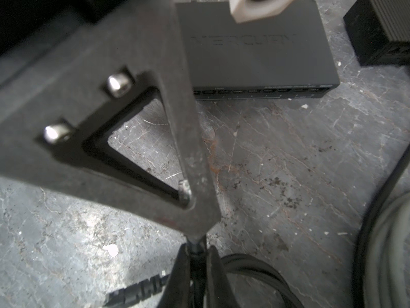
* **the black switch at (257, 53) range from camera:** 7 in
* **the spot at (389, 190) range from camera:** 6 in
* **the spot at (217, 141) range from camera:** 7 in
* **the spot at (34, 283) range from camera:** 5 in
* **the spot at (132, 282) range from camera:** 5 in
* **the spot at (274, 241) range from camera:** 6 in
